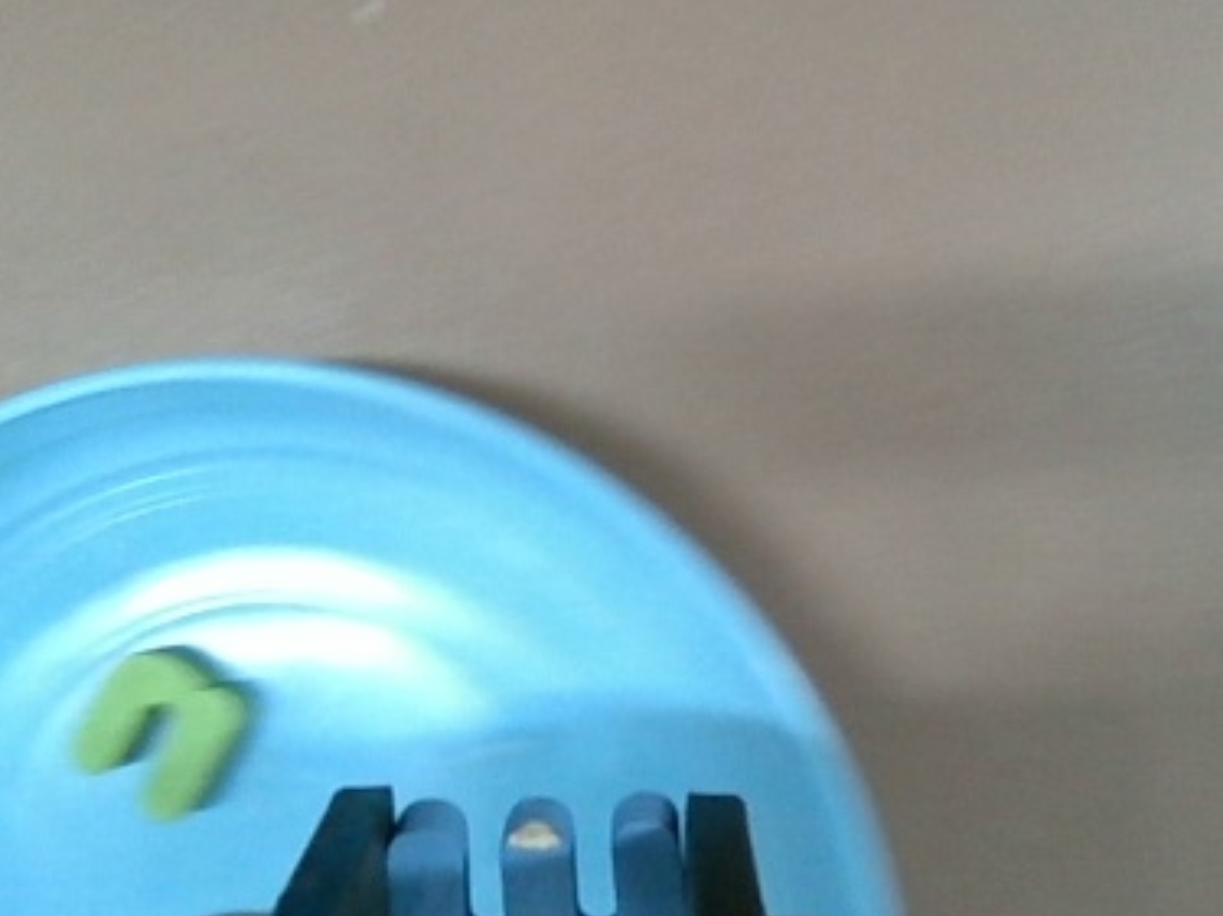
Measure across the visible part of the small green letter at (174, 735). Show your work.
Physical size ≈ 2.5 cm
Edge pixels: (103, 689), (226, 769)
Size in pixels = √((226 − 103)² + (769 − 689)²) = 147 px
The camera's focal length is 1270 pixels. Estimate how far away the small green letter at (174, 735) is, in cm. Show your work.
Distance = focal length × physical size / size in pixels = 1270 × 2.5 / 147 = 21.6 cm
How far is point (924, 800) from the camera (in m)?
0.208
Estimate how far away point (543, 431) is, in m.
0.213
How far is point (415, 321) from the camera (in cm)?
21.4
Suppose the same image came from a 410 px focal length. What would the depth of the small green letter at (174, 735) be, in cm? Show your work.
Distance = focal length × physical size / size in pixels = 410 × 2.5 / 147 = 7.0 cm
